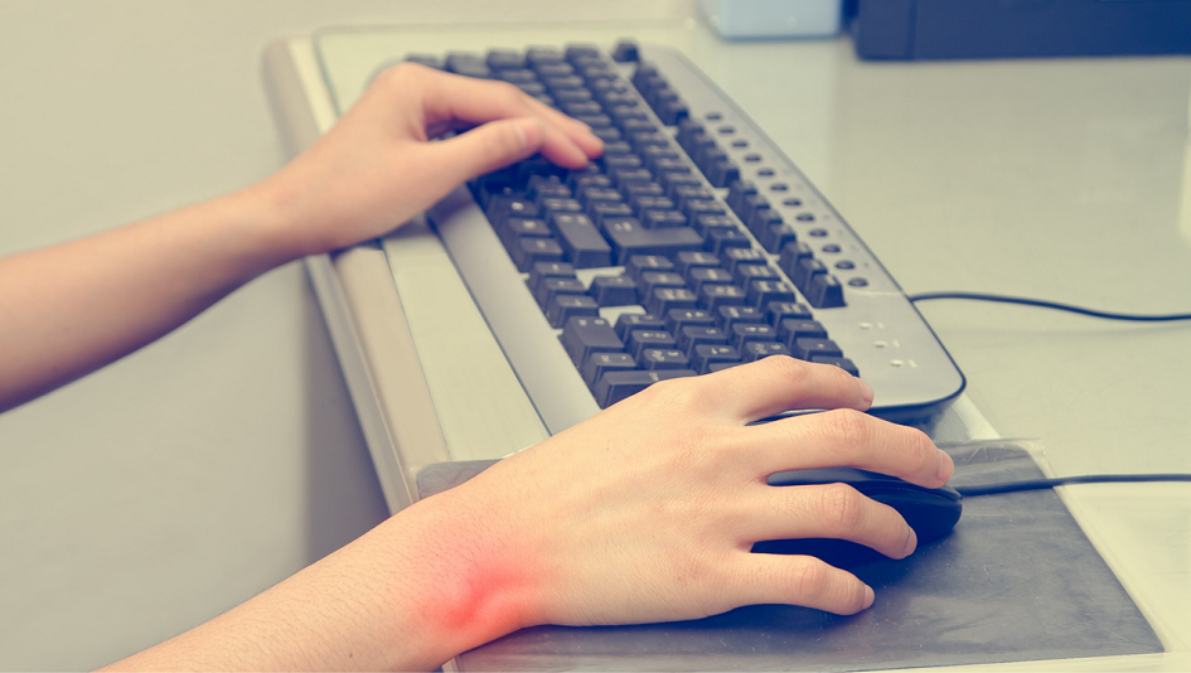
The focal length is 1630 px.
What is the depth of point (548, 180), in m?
0.915
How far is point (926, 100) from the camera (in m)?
1.106
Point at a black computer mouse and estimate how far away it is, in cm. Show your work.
Pixel: (881, 490)
Edges: (753, 546), (962, 503)
Span in the image = √((962 - 753)² + (546 - 503)²) = 213 px
Physical span ≈ 8.5 cm
Depth = focal length × physical span / span in the image = 1630 × 8.5 / 213 = 65.0 cm
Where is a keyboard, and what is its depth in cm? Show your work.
Pixel: (671, 248)
Edges: (410, 59), (962, 377)
Span in the image = √((962 - 410)² + (377 - 59)²) = 637 px
Physical span ≈ 31.9 cm
Depth = focal length × physical span / span in the image = 1630 × 31.9 / 637 = 81.6 cm
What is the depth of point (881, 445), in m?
0.645
